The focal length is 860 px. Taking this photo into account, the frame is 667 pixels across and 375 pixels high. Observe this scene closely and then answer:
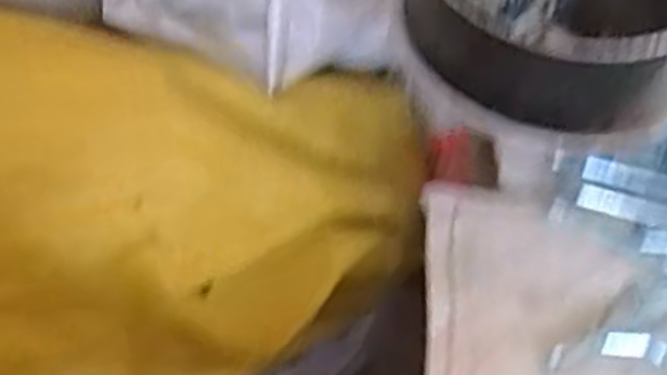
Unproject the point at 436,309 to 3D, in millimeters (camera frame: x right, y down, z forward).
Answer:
(55, 66, 481)

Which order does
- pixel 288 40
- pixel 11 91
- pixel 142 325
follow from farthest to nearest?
pixel 288 40 > pixel 142 325 > pixel 11 91

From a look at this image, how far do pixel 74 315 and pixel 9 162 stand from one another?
0.102 m

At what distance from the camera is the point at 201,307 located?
512 mm

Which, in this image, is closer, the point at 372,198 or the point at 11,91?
the point at 11,91

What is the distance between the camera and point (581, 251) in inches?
19.94

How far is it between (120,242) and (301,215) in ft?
0.365

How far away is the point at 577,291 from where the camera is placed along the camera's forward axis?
19.33 inches

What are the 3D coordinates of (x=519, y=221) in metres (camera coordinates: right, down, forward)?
(0.108, 0.020, 0.519)

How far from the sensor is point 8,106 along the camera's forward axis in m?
0.464

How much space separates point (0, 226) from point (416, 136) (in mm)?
303

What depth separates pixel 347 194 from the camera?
566mm

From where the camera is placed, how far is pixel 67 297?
501mm

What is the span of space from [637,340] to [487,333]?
0.076 metres

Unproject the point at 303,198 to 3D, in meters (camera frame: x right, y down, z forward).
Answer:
(-0.020, 0.007, 0.535)

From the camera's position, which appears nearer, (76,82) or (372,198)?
(76,82)

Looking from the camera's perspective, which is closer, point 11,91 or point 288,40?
point 11,91

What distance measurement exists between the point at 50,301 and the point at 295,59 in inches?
8.91

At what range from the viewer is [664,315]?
478 mm

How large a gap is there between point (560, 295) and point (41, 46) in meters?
0.327

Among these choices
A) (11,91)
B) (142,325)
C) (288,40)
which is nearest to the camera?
(11,91)

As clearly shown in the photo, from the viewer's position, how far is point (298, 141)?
0.556m

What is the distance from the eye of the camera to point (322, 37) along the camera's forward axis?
598 mm
